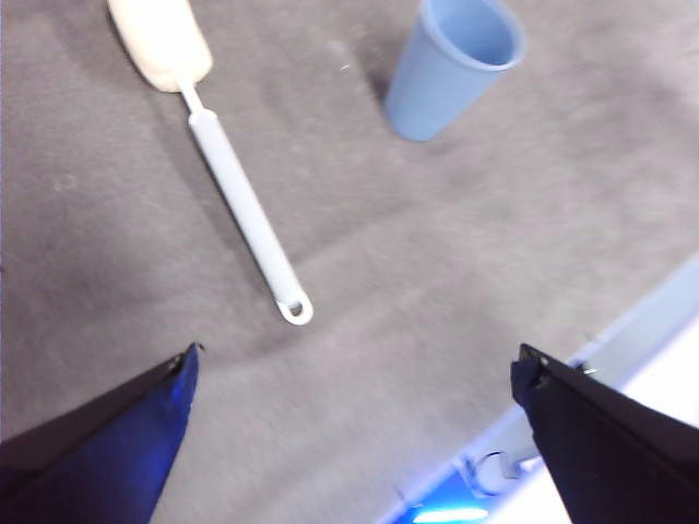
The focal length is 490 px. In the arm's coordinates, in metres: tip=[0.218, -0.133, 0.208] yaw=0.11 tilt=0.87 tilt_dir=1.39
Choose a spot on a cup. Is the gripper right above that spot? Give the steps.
Cup: pixel (445, 81)
Spot straight below the gripper: (256, 447)
Gap right in the picture ≈ 0.105 m
Gap up in the picture ≈ 0.248 m
Picture right, in the arm's axes = (cos(yaw), sin(yaw)) = (cos(0.11), sin(0.11)) = (0.994, 0.110)
Picture up, in the arm's axes = (-sin(yaw), cos(yaw)) = (-0.110, 0.994)
Move = gap right * picture right + gap up * picture up = 0.105 * (0.994, 0.110) + 0.248 * (-0.110, 0.994) = (0.077, 0.258) m
Target = tip + move = (0.218, -0.133) + (0.077, 0.258) = (0.295, 0.125) m
Length of the move = sqrt(0.077^2 + 0.258^2) = 0.269 m
Lined up (within 0.02 m)? 0.269 >= 0.02, so no
